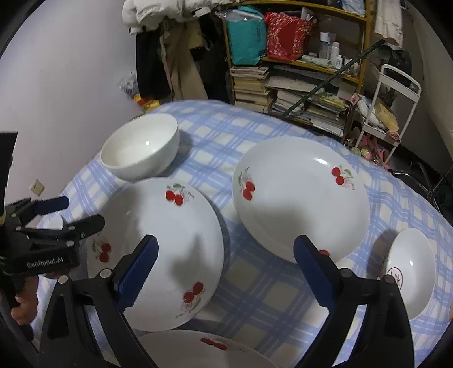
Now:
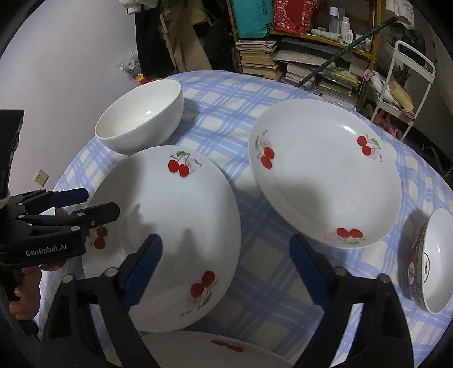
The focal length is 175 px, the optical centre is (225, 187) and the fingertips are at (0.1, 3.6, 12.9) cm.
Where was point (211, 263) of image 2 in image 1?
[200, 276]
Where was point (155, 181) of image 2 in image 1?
[154, 207]
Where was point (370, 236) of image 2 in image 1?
[336, 255]
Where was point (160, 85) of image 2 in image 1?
[159, 119]
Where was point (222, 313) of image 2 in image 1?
[209, 316]
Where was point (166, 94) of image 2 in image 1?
[165, 129]
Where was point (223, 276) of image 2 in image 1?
[209, 286]
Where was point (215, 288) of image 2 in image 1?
[203, 296]
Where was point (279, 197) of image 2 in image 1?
[255, 224]
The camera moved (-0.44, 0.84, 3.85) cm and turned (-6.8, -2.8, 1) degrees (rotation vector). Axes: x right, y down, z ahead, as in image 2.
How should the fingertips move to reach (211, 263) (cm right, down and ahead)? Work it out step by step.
Same point in image 1: (200, 276)
Lens distortion: too large to triangulate
Depth ~ 13.8 cm
Right of the camera ~ -1.2 cm
Down from the camera ~ 6.4 cm
Offset = (right, down, depth) - fingertips = (-1.2, 6.4, 13.8) - (0.1, 3.6, 12.9) = (-1.3, 2.8, 0.9) cm
Would closing now pinch that exact spot? no
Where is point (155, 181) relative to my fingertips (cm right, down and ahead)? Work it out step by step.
Same point in image 1: (154, 207)
Lens distortion: small
Corrected for the turn = (154, 207) rotated by (6.8, 2.8, -1) degrees = (164, 187)
Parallax in x = 164 - 155 = 9 px, too small to triangulate
Depth ~ 19.5 cm
Right of the camera ~ -8.3 cm
Down from the camera ~ -0.8 cm
Offset = (right, down, depth) - fingertips = (-8.3, -0.8, 19.5) - (0.1, 3.6, 12.9) = (-8.4, -4.4, 6.6) cm
Would closing now pinch that exact spot? no
